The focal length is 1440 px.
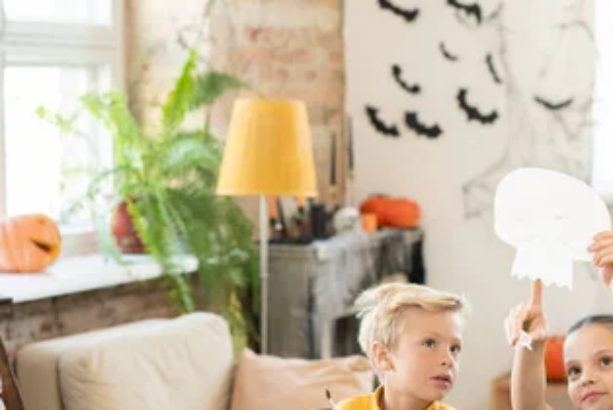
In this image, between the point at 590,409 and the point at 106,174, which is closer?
the point at 590,409

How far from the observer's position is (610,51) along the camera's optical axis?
19.1 feet

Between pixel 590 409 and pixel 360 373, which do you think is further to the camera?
pixel 360 373

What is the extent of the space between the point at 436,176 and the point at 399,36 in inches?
23.8

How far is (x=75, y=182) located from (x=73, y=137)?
0.17 m

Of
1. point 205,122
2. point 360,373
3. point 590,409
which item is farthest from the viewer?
point 205,122

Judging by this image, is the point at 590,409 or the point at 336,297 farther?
the point at 336,297

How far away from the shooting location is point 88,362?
13.3 feet

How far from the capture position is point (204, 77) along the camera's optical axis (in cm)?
507

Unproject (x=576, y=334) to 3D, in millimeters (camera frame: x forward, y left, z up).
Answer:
(2534, -481, -231)

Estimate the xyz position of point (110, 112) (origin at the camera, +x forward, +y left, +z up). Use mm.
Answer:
(4896, 655, 310)

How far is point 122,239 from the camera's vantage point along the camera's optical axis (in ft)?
16.4

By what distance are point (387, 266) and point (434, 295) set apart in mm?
3146

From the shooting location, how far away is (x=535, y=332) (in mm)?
2443

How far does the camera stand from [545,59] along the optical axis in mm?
5758

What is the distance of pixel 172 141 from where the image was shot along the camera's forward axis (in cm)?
500

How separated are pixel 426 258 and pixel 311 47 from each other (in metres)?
0.99

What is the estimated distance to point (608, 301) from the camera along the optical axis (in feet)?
18.8

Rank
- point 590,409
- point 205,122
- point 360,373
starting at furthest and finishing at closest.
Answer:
point 205,122 → point 360,373 → point 590,409

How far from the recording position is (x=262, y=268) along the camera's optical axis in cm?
510

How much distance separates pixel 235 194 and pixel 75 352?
911 millimetres

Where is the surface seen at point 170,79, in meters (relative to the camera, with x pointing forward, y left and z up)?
(5.27, 0.49, 0.45)

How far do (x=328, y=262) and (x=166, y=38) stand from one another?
100cm
